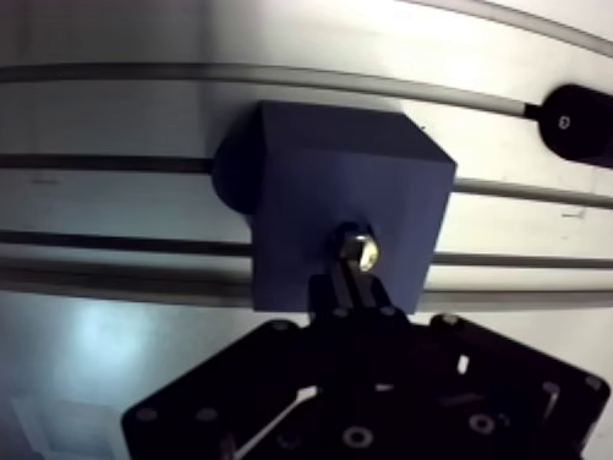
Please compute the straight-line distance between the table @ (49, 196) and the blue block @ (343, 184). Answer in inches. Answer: 6.6 in
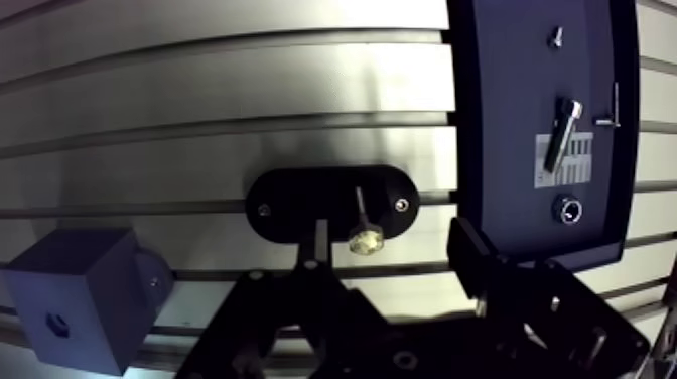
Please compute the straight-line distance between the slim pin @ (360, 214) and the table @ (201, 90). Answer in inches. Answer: 4.6 in
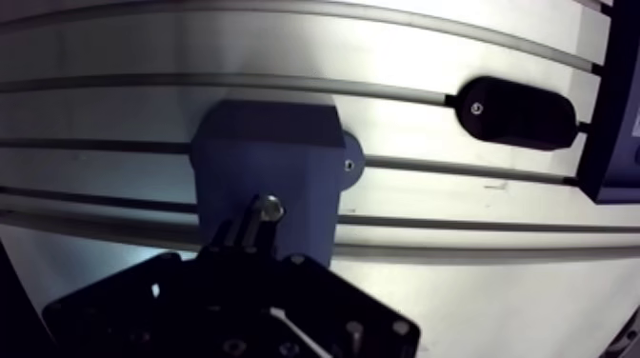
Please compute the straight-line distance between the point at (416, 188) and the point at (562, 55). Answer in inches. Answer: 6.2 in
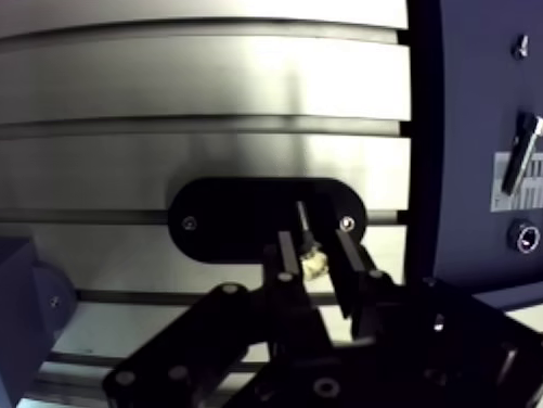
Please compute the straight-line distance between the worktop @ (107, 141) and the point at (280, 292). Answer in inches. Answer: 5.1 in
